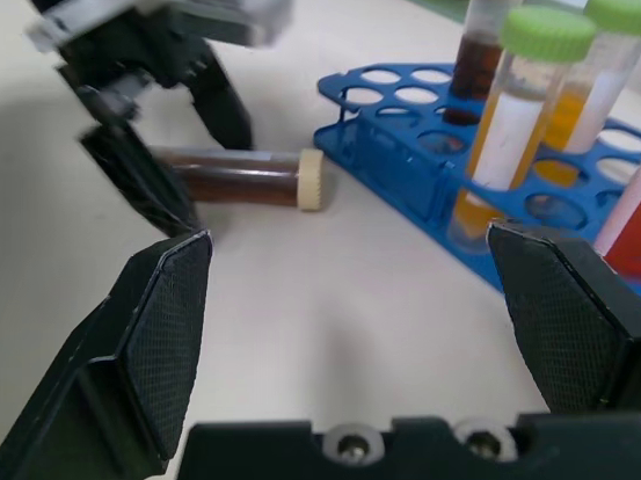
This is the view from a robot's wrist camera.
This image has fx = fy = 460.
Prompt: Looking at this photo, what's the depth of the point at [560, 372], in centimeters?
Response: 7.6cm.

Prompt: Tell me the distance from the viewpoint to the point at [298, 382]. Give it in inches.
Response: 6.9in.

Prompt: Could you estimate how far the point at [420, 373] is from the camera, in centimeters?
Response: 18.2cm.

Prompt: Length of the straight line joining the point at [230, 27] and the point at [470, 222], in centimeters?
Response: 14.0cm.

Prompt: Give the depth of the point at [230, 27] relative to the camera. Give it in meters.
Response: 0.170m.

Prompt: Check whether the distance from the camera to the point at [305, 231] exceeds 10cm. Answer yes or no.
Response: Yes.

